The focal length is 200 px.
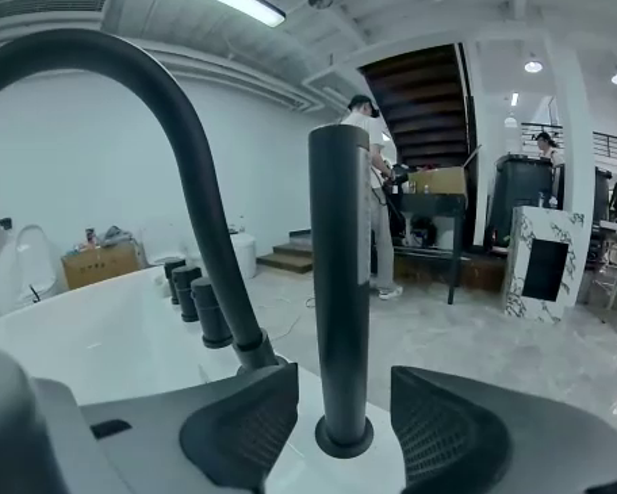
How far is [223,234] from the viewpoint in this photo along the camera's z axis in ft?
0.476

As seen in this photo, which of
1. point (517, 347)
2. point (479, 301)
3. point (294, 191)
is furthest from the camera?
point (294, 191)

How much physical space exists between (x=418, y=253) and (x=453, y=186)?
33.37 inches

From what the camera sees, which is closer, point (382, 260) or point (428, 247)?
point (382, 260)

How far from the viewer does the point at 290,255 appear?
11.274 feet

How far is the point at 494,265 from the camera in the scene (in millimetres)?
1593

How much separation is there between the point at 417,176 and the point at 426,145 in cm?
222.0

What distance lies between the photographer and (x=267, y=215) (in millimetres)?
3722

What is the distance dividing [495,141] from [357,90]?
2.610 metres

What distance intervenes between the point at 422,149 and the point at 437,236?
2.426m

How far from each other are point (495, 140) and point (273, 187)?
379.0 centimetres

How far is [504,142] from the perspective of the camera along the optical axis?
6.894ft

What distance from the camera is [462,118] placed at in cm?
259.2

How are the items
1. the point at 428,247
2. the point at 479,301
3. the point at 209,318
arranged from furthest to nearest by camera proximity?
1. the point at 428,247
2. the point at 479,301
3. the point at 209,318

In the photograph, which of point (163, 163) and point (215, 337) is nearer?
point (215, 337)

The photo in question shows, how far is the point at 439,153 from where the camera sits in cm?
341.8

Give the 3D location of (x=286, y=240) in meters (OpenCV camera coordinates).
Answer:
(-0.448, -0.136, 4.112)

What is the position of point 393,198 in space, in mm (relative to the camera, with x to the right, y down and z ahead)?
(803, -480, 1839)

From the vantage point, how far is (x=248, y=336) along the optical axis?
0.170 meters

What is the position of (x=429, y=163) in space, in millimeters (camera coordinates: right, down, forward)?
(2450, -1789, 3640)

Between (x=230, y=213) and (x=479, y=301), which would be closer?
(x=479, y=301)

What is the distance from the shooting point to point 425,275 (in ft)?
6.929

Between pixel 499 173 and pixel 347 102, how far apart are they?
10.234 ft
